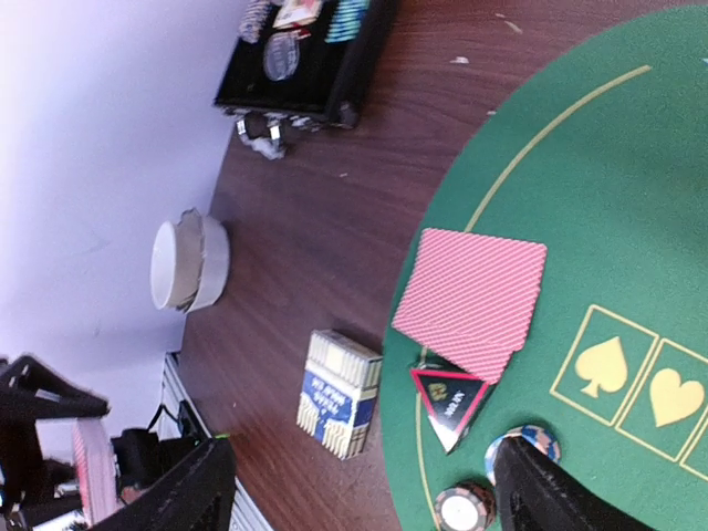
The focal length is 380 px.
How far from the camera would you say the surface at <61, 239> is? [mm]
Maybe 445 mm.
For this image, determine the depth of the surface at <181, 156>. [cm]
The camera is 52.1 cm from the surface at <181, 156>.
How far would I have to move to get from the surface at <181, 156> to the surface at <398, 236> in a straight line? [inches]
I get 16.3 in.
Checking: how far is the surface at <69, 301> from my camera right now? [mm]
About 483 mm from the camera.
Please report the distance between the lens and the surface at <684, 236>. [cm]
About 14.2 cm from the camera.
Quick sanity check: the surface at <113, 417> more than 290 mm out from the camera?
Yes.
